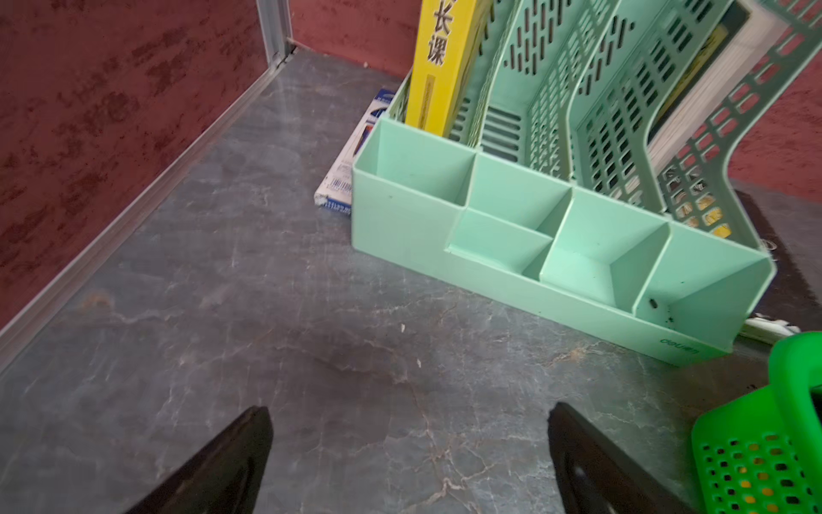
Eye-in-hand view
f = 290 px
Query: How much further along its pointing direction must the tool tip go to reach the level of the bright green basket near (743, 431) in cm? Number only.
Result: 6.1
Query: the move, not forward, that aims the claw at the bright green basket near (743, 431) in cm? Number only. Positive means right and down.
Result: [22.8, 10.0]
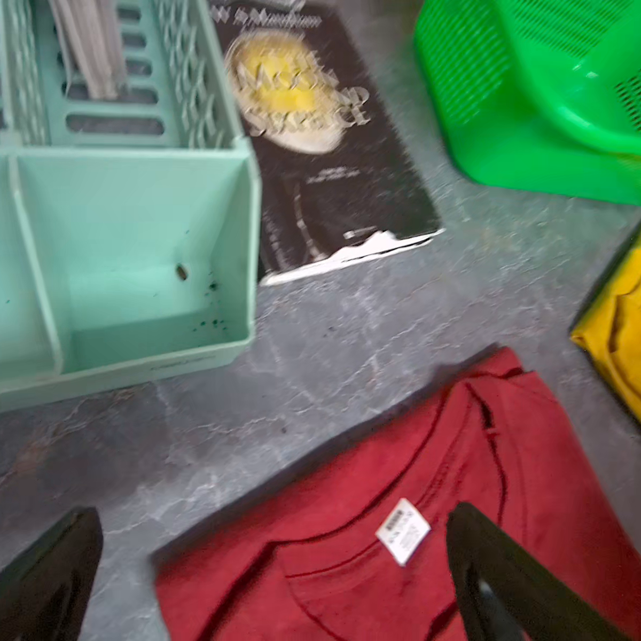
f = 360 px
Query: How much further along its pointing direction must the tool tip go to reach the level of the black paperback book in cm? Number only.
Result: 19.5
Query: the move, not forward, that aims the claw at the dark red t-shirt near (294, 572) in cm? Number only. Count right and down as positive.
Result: [1.1, 9.8]
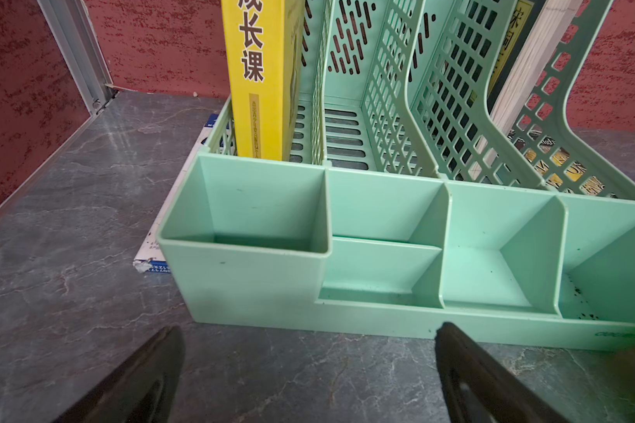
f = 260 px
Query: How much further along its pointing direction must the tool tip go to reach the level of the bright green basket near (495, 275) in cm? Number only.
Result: 9.2
